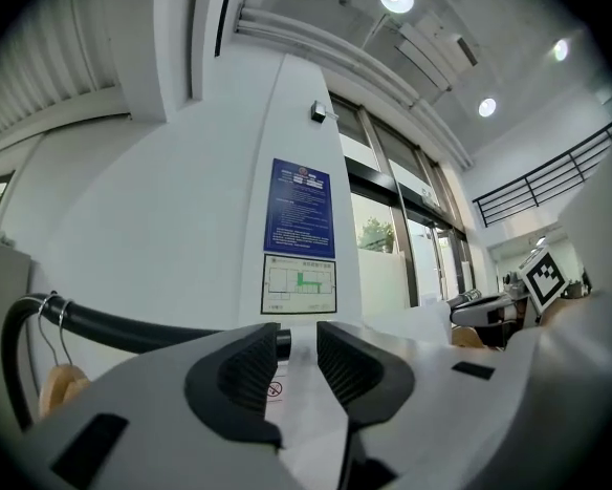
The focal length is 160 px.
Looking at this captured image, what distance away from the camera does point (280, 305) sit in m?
0.512

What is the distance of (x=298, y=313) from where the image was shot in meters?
0.529

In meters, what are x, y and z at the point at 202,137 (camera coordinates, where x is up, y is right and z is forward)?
(0.504, -0.474, 0.572)

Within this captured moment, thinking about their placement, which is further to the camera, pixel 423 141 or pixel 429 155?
pixel 429 155

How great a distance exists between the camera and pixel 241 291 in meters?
0.476

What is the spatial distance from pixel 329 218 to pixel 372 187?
1004mm

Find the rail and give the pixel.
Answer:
(121, 332)

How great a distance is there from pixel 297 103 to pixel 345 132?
47.36 inches

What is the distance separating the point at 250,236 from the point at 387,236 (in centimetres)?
136.3

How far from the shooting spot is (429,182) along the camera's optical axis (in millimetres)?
2624

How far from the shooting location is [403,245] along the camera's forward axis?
142.4 centimetres

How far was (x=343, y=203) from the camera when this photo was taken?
0.775 m

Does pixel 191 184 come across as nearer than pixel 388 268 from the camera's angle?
Yes

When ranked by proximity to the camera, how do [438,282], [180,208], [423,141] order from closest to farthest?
[180,208] < [438,282] < [423,141]

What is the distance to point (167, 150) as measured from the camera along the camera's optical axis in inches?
19.23

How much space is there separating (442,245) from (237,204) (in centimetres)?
246.8

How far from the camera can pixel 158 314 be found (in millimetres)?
349

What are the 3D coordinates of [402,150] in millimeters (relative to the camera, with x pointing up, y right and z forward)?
(1868, 1934, 2628)
